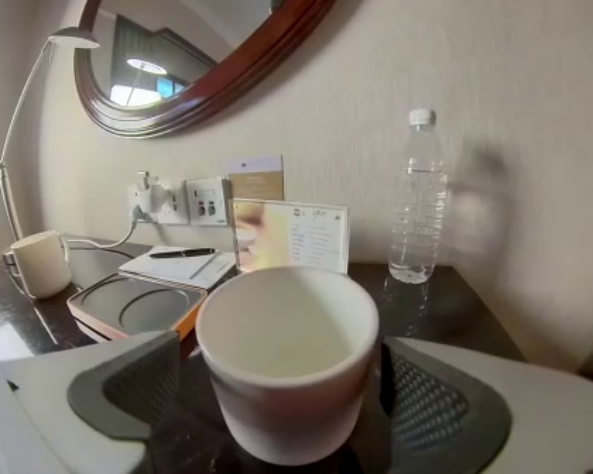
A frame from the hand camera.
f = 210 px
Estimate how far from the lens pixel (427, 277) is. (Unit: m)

0.262

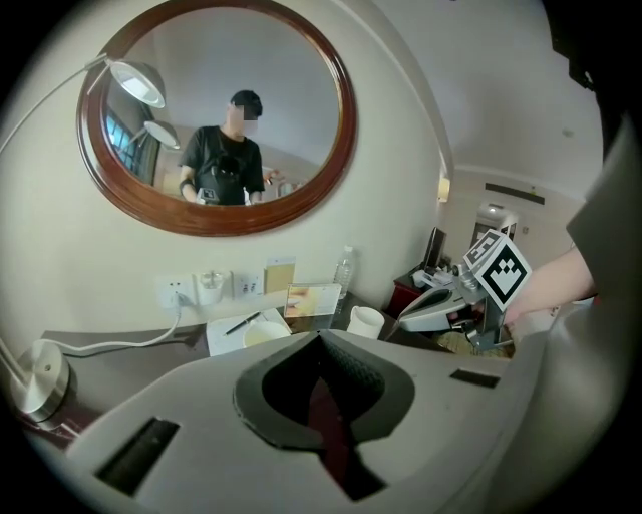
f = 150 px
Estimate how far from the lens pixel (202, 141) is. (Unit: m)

0.230

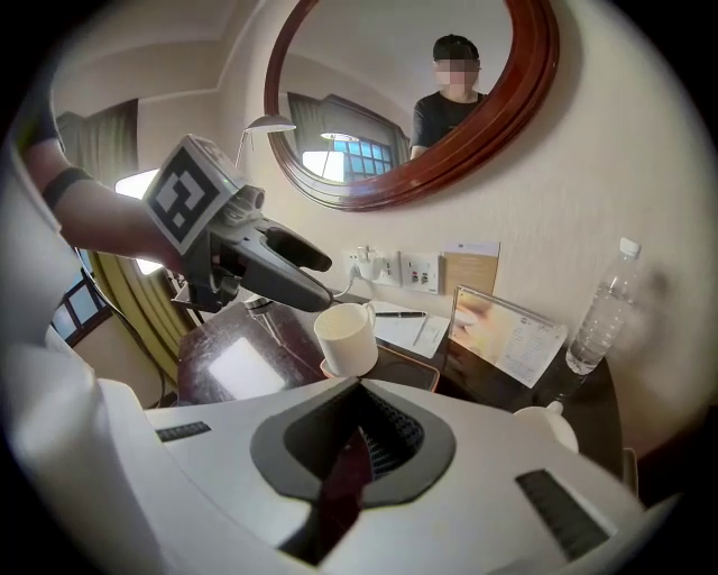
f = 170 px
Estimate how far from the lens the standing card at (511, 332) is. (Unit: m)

0.188

